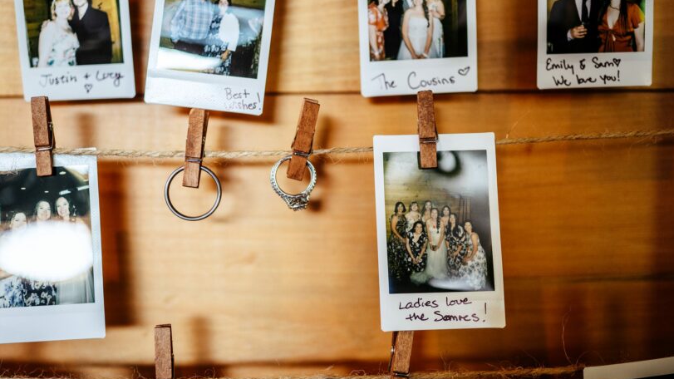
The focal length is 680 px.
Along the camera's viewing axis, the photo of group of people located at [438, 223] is 31 centimeters out.
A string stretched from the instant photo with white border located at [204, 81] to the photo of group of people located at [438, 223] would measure 12 centimeters.
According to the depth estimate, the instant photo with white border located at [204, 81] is 31 centimeters from the camera.
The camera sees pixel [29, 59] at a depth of 31 centimeters.
